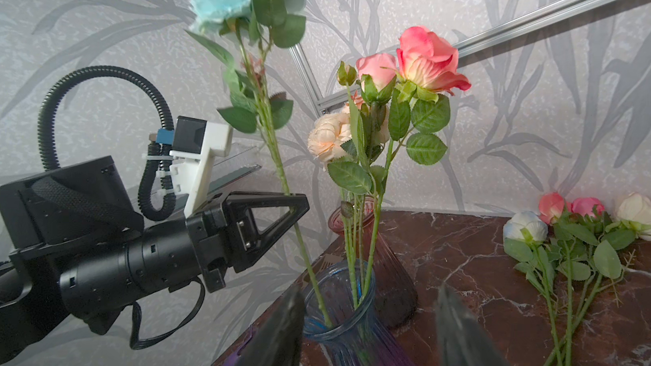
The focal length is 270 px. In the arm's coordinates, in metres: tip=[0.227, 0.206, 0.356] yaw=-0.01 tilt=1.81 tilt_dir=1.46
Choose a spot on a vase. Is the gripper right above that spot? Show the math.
Vase: pixel (366, 356)
Where the gripper would land: below the picture
Gap right in the picture ≈ -0.080 m
Gap up in the picture ≈ 0.166 m
Picture right, in the arm's axes = (cos(yaw), sin(yaw)) = (cos(-0.01), sin(-0.01)) = (1.000, -0.010)
Picture up, in the arm's axes = (-sin(yaw), cos(yaw)) = (0.010, 1.000)
Move = gap right × picture right + gap up × picture up = -0.080 × (1.000, -0.010) + 0.166 × (0.010, 1.000) = (-0.078, 0.167) m
New position = tip + move = (0.227, 0.206) + (-0.078, 0.167) = (0.149, 0.373) m
Distance to move = √((-0.078)² + 0.167²) = 0.184 m
Lined up (within 0.02 m)? 0.184 ≥ 0.02, so no
